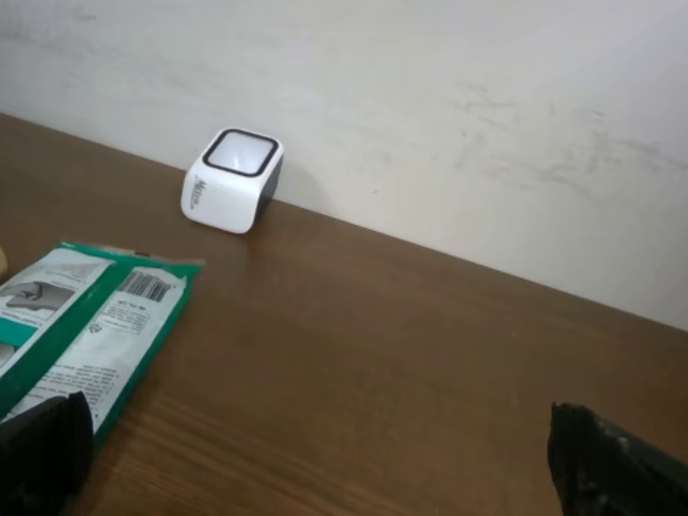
Please compute the straight-line distance between pixel [457, 437] and pixel [169, 260]. (in cm)
My estimate is 28.9 cm.
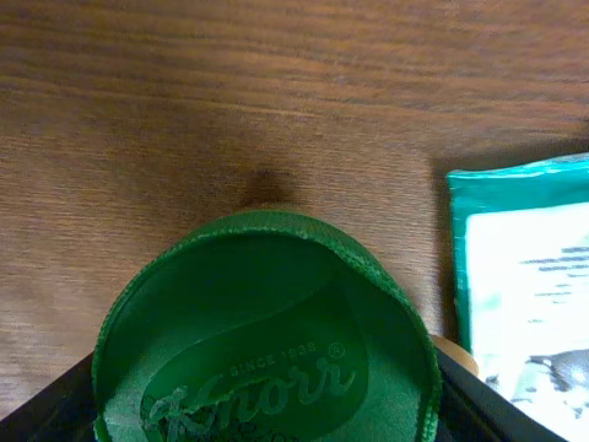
Please compute the straight-line distance between pixel [273, 58] and pixel [43, 300]. (in cm)
My estimate is 14.9 cm.
